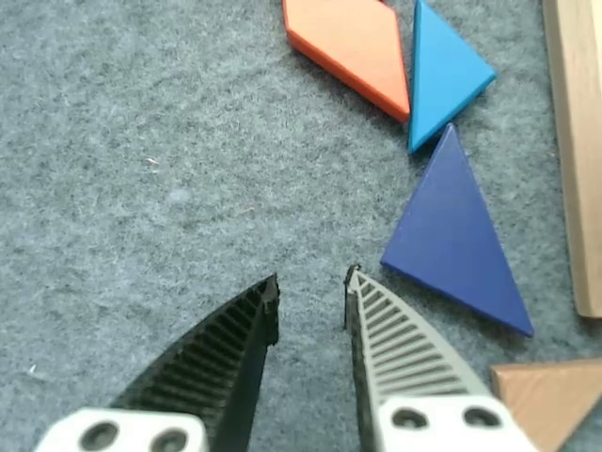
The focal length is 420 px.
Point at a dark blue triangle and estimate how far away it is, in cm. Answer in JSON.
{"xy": [451, 236], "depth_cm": 12.4}
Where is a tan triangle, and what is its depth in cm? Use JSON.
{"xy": [538, 400], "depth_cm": 11.7}
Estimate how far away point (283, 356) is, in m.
0.14
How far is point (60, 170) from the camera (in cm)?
15.4
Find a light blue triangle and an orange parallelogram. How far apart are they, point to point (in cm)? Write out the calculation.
Light blue triangle: at (444, 76), depth ≈ 12.9 cm
Orange parallelogram: at (353, 48), depth ≈ 13.3 cm
Offset across the image ≈ 2.9 cm
Depth offset = 13.3 − 12.9 = 0.4 cm
Distance = √(offset across the image² + depth offset²) = √(2.9² + 0.4²) = 2.9 cm
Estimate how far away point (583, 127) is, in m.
0.12
